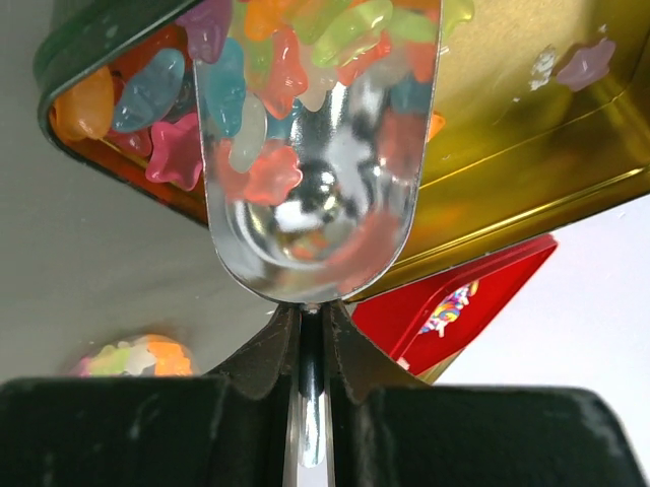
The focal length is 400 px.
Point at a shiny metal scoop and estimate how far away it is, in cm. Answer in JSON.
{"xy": [315, 240], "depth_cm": 11.4}
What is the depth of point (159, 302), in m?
0.211
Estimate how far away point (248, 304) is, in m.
0.261
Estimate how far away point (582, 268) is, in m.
0.488
